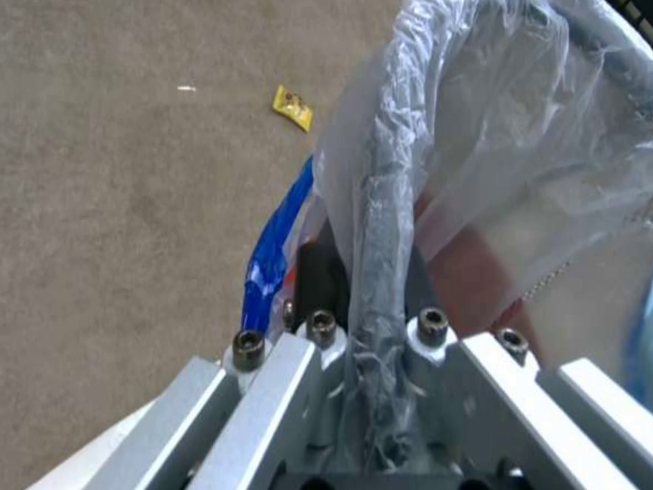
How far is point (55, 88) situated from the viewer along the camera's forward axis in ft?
1.740

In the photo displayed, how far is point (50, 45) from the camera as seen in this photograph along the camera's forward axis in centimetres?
55.5

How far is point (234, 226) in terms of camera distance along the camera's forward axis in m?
0.569

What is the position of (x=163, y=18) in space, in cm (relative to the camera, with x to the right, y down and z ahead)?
(-31.4, -32.7, 68.3)

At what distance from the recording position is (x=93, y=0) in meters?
0.627

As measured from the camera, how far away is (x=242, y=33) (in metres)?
0.763

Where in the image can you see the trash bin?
[483,118]

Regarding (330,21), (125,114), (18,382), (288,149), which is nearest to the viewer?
(18,382)

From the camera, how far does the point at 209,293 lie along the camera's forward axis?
1.670 ft

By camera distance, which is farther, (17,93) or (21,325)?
(17,93)

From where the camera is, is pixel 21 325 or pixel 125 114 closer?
pixel 21 325

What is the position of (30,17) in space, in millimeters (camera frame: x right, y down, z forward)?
(-474, -273, 559)

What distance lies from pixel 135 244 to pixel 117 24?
0.342 m

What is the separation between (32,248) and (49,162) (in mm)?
103

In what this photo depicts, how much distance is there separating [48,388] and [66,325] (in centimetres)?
5.6

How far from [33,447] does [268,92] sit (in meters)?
0.559

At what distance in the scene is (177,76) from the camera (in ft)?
2.098

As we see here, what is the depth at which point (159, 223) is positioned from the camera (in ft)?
1.699
